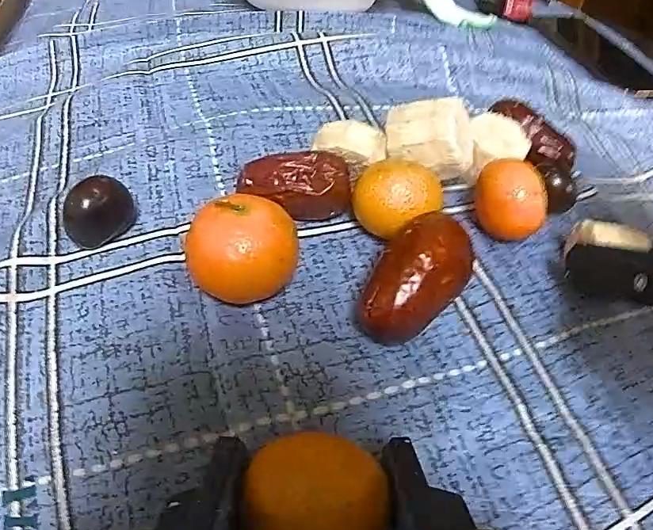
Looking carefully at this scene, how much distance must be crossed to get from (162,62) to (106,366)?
0.702ft

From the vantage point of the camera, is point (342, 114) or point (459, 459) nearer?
point (459, 459)

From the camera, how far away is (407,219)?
17.0 centimetres

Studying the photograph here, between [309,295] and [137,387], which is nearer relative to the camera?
[137,387]

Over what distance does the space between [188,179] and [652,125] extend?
12.17 inches

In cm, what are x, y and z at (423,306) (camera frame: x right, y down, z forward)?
(2.9, 1.2, 14.5)

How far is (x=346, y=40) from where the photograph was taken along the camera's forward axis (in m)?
0.29

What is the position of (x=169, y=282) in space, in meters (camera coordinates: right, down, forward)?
(-0.054, 0.005, 0.161)

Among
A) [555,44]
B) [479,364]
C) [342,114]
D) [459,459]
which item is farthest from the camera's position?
[555,44]

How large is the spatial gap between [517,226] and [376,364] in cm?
8.2

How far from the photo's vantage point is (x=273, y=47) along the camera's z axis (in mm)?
290

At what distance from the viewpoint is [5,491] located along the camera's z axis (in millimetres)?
105

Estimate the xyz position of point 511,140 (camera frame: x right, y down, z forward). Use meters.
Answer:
(0.086, -0.060, 0.213)

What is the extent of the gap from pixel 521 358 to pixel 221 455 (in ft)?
0.35

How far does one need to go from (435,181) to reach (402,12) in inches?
11.22

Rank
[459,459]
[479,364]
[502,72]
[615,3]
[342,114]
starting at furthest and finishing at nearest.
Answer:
1. [615,3]
2. [502,72]
3. [342,114]
4. [479,364]
5. [459,459]

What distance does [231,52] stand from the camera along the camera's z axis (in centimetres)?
28.5

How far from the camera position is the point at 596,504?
0.390 ft

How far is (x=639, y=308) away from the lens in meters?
0.18

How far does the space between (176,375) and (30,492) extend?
0.06 m

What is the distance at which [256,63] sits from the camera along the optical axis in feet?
0.91

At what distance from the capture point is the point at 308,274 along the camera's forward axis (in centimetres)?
17.1

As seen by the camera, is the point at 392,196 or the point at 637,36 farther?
the point at 637,36
